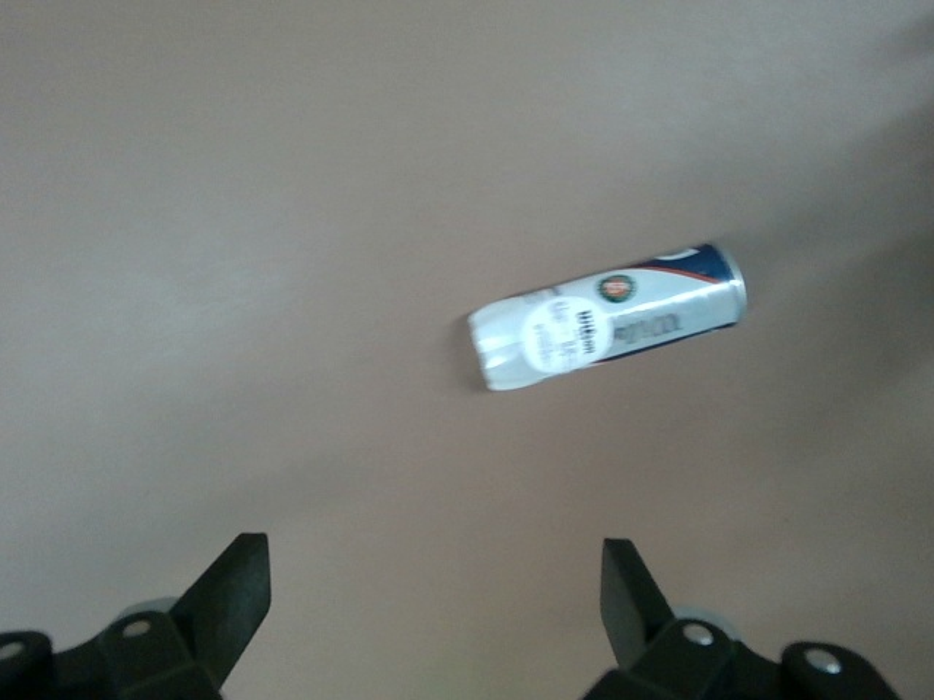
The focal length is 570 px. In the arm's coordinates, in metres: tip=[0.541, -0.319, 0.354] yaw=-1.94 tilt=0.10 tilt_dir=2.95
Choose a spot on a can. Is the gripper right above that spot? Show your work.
Can: pixel (594, 320)
Spot straight below the gripper: (453, 351)
Error right in the image: about 0.113 m
Error up in the image: about 0.036 m
Image right, in the arm's axes = (cos(yaw), sin(yaw)) = (cos(-1.94), sin(-1.94)) = (-0.361, -0.933)
Image up, in the arm's axes = (-sin(yaw), cos(yaw)) = (0.933, -0.361)
Move = error right * image right + error up * image up = 0.113 * (-0.361, -0.933) + 0.036 * (0.933, -0.361) = (-0.007, -0.118) m
Target = tip + move = (0.541, -0.319) + (-0.007, -0.118) = (0.534, -0.437) m
Distance to move = sqrt((-0.007)^2 + (-0.118)^2) = 0.118 m
Lined up (within 0.02 m)? 0.118 >= 0.02, so no
